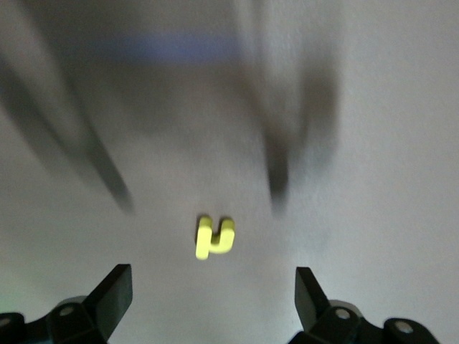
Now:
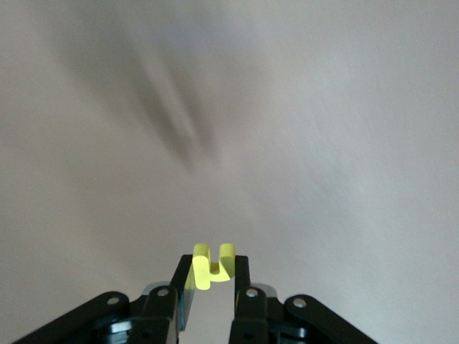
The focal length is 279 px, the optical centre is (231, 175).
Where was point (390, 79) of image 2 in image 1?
out of view
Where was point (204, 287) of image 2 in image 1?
moved
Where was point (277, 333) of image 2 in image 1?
on the gripper
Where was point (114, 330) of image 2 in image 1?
on the gripper
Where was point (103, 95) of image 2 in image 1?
out of view
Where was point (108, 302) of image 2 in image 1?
on the gripper
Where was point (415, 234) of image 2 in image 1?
out of view
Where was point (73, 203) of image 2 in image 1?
out of view
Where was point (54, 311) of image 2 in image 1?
out of view
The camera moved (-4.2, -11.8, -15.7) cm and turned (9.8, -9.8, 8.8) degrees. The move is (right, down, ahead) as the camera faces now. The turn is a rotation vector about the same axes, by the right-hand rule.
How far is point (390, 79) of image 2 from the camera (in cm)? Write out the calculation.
Match in image 1: out of view, so can't triangulate
Depth ~ 18.7 cm
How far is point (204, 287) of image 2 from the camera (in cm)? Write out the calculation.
Match in image 1: it moved, so can't triangulate
Depth ~ 15.6 cm
